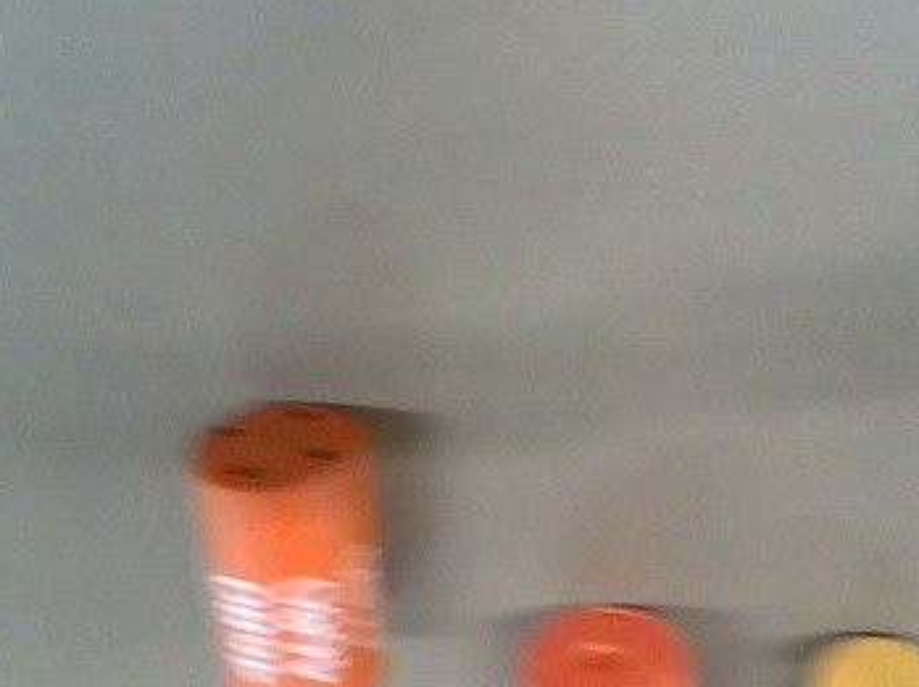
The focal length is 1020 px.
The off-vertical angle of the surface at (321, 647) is 63°.
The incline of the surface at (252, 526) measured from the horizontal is 5°.
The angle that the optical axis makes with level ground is 63°.
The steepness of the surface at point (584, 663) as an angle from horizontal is 88°.
